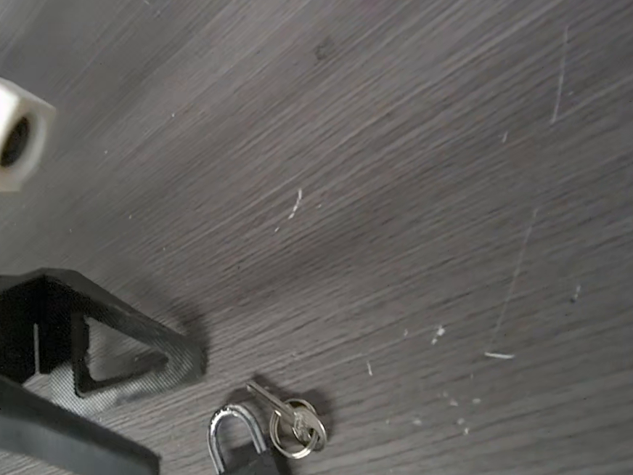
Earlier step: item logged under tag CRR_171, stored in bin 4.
Q: Less than 500 millimetres from the camera: is that where the point at (233,217) is? Return a boolean.
A: true
Q: Distance of the point at (319,67) relative to the point at (559,250)? A rough figure will do. Use a full sentence.
A: Measured point to point, the point at (559,250) and the point at (319,67) are 112 millimetres apart.
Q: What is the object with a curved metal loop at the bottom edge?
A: It is a padlock with a silver shackle.
Q: Checking: how far is the silver shackle @ (217,433) from the point at (246,320)? A rough figure will do. Use a full sentence.
A: The point at (246,320) lies at a distance from the silver shackle @ (217,433) of about 48 millimetres.
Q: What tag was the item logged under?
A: CRR_171
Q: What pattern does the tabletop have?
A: Streaky wood grain
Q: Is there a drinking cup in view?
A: No, there isn't
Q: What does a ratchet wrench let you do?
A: It lets you turn a fastener in one direction without lifting the tool off between strokes.
Q: At what distance from the camera does the silver shackle @ (217,433) appear? A rough figure will do. Use a full sentence.
A: The range from the camera to the silver shackle @ (217,433) is 202 millimetres.
